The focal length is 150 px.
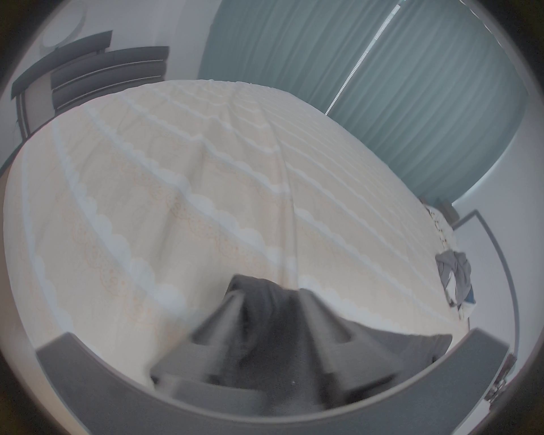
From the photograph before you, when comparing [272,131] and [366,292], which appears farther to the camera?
[272,131]

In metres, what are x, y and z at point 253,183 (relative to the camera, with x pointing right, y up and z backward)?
(-0.022, 0.041, -0.170)

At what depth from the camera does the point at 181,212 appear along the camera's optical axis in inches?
4.50

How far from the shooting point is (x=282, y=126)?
331mm

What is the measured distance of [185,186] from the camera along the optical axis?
12.8 centimetres

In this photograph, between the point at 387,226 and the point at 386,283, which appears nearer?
the point at 386,283

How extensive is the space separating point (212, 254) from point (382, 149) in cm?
168.8

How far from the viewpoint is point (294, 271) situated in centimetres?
12.6

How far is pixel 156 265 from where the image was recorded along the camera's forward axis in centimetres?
8.5

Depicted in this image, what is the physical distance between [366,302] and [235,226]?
0.581 ft

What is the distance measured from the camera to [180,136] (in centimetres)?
17.1

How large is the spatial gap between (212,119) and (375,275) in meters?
0.367

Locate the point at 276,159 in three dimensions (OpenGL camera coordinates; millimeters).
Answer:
(8, 91, -217)

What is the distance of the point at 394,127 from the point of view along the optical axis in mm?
972

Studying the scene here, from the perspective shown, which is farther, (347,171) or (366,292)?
(347,171)

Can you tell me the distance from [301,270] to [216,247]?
81 millimetres

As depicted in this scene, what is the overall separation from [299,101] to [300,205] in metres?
0.946

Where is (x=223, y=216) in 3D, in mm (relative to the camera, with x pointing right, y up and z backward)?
(-44, 1, -131)

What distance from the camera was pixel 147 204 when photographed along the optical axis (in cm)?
10.3

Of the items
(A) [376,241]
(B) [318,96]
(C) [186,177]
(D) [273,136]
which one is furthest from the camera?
(B) [318,96]

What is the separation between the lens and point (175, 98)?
22.9 centimetres

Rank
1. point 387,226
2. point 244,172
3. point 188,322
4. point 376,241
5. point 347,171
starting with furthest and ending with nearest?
point 347,171
point 387,226
point 376,241
point 244,172
point 188,322

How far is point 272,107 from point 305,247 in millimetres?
481
